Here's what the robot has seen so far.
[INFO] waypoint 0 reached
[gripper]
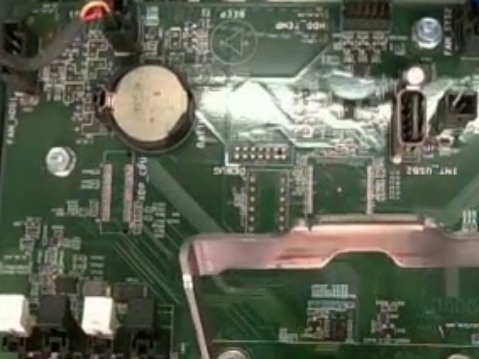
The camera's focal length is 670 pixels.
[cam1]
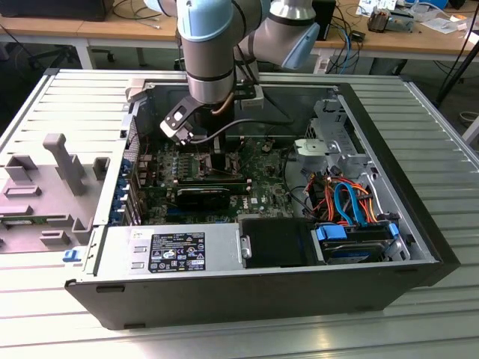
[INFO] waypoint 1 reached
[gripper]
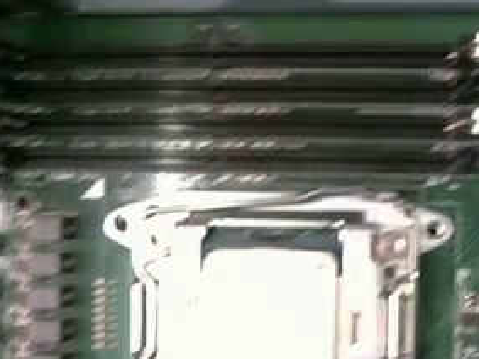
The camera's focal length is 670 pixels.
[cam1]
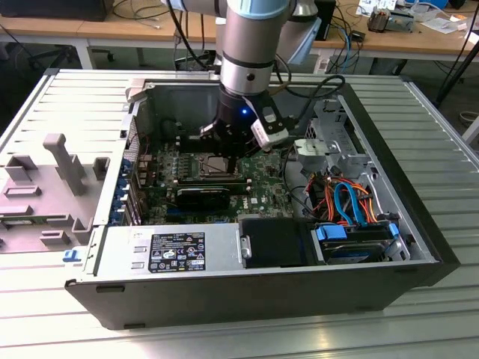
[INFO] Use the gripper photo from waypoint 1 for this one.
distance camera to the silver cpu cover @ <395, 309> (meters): 0.19
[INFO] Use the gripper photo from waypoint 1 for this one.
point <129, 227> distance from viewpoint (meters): 0.21
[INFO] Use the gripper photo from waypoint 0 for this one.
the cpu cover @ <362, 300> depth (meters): 0.16
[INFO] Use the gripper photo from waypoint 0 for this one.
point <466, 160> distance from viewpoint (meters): 0.17
